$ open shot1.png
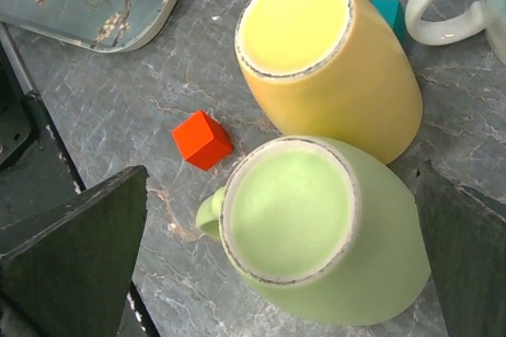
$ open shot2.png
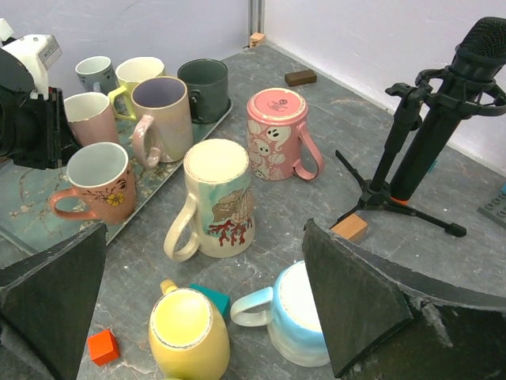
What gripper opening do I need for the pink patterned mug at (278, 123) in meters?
0.086 meters

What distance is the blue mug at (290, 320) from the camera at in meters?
0.313 meters

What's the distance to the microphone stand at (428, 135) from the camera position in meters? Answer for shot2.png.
0.409 meters

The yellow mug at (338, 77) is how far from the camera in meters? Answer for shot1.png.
0.198 meters

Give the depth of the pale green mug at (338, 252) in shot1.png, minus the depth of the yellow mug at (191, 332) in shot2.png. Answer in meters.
-0.136 meters

